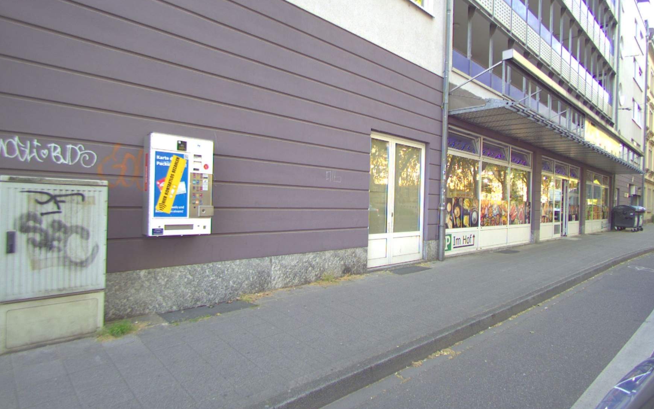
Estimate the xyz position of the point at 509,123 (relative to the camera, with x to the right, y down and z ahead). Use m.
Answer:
(4.55, -1.94, 9.33)

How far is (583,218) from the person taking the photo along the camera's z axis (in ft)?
55.7

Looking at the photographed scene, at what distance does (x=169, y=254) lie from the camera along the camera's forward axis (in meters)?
4.16

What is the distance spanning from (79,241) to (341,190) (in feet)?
12.1

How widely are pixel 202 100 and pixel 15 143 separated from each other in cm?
183

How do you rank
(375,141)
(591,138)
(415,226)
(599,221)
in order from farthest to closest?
(599,221)
(591,138)
(415,226)
(375,141)

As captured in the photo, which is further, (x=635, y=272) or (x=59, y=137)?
(x=635, y=272)

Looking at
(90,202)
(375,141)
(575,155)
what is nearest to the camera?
(90,202)

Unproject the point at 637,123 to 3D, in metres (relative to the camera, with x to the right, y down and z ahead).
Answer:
(21.68, -5.45, 26.09)

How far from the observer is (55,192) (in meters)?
3.19

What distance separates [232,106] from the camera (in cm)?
467

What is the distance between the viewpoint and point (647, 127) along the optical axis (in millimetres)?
29498

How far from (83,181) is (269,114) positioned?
243 centimetres

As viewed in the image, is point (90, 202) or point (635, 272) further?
point (635, 272)

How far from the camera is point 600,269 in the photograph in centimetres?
855

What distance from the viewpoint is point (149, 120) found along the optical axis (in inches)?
157

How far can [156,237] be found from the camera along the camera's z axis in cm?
407

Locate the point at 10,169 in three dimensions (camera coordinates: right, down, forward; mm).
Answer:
(-2760, -291, 3251)

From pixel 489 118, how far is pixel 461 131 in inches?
28.8

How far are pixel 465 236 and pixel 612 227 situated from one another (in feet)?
56.7

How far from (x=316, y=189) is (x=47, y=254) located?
11.2 ft

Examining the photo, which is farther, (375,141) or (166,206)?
(375,141)

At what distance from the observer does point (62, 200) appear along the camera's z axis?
3238 mm
